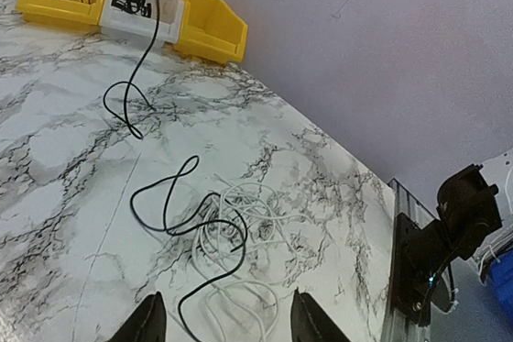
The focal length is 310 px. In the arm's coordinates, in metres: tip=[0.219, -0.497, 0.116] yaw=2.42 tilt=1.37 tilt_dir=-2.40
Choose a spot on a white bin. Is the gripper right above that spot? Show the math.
White bin: pixel (119, 23)
Going straight down, the gripper lands: below the picture
Error right in the picture ≈ -0.131 m
Error up in the picture ≈ 0.371 m
Picture right, in the arm's axes = (cos(yaw), sin(yaw)) = (cos(2.42), sin(2.42)) = (-0.751, 0.661)
Picture up, in the arm's axes = (-sin(yaw), cos(yaw)) = (-0.661, -0.751)
Move = error right * picture right + error up * picture up = -0.131 * (-0.751, 0.661) + 0.371 * (-0.661, -0.751) = (-0.147, -0.365) m
New position = tip + move = (0.219, -0.497) + (-0.147, -0.365) = (0.072, -0.862) m
Distance to move = sqrt((-0.147)^2 + (-0.365)^2) = 0.393 m
Lined up (within 0.02 m)? 0.393 >= 0.02, so no
